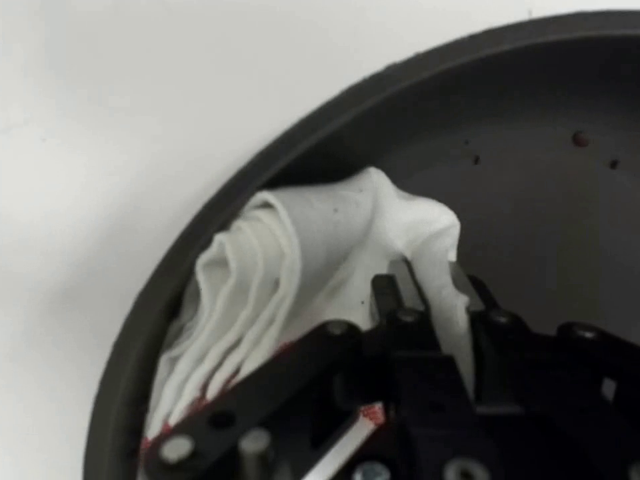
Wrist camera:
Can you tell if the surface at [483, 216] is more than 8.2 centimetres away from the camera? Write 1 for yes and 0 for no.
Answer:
1
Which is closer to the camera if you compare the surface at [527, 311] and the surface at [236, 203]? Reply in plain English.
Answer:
From the camera's viewpoint, the closer of the surface at [527, 311] and the surface at [236, 203] is the surface at [236, 203].
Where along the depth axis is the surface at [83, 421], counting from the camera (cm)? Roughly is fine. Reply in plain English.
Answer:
In camera coordinates, the surface at [83, 421] has a depth of 20 centimetres.
